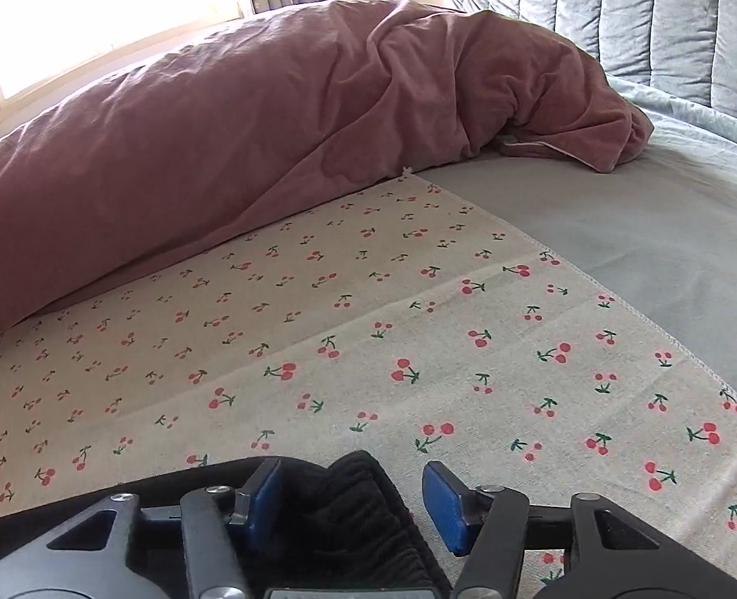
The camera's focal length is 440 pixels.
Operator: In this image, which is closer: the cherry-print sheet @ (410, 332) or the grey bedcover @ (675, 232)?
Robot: the cherry-print sheet
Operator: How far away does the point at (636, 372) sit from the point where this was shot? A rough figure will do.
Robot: 19 cm
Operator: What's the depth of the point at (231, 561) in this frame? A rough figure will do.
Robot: 6 cm
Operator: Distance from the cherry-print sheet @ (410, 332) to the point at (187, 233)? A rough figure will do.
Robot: 25 cm
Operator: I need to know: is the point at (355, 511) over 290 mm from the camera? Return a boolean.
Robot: false
